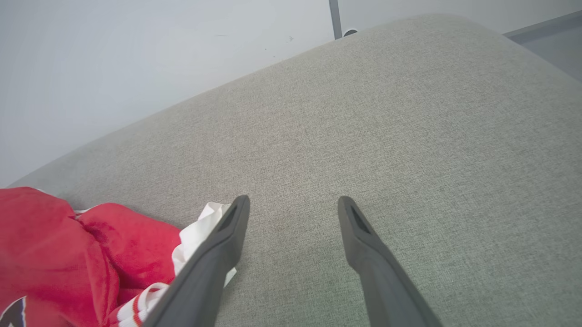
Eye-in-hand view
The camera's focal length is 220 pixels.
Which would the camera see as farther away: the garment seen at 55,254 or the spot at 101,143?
spot at 101,143
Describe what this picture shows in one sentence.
Two dark gripper fingers reach over a mostly bare grey-beige surface, with a crumpled red and white cloth at the lower left and a pale wall behind.
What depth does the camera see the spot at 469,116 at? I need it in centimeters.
21.0
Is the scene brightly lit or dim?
Brightly lit
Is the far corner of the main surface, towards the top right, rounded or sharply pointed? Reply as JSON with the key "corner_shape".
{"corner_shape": "rounded"}
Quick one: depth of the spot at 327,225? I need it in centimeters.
18.4
